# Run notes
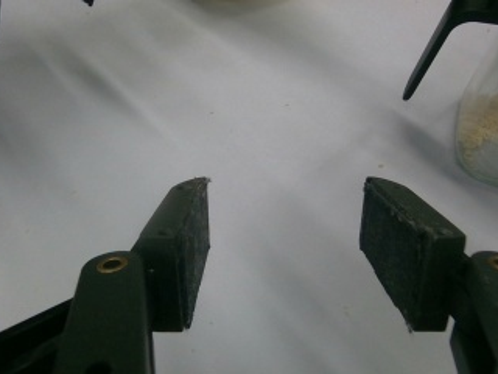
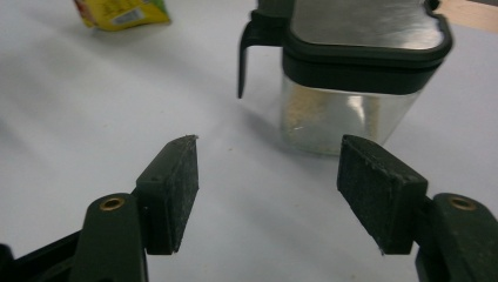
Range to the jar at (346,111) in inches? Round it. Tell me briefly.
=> About 6 inches from the camera.
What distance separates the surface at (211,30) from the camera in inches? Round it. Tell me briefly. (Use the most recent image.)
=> Looks like 11 inches.
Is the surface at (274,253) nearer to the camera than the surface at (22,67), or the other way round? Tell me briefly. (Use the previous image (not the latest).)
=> It's the surface at (274,253).
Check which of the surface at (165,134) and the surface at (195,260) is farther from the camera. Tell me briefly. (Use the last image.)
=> I'd go with the surface at (165,134).
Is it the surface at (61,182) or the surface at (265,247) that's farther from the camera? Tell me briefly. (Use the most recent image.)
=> That's the surface at (61,182).
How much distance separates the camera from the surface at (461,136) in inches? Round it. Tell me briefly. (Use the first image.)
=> Somewhere near 7 inches.
